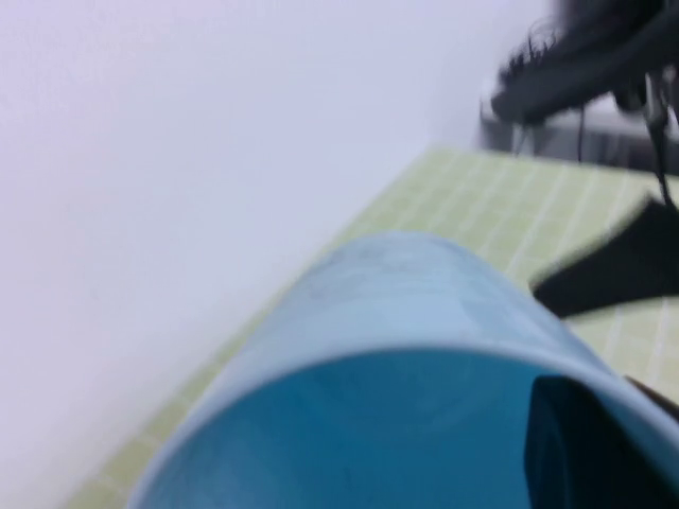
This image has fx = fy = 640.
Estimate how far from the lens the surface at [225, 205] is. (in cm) 63.3
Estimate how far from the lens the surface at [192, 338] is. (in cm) 64.9
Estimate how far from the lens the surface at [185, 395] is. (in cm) 64.6
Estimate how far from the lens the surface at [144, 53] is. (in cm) 50.6
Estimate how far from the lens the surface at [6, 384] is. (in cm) 48.1
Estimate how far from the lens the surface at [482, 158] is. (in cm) 103.0
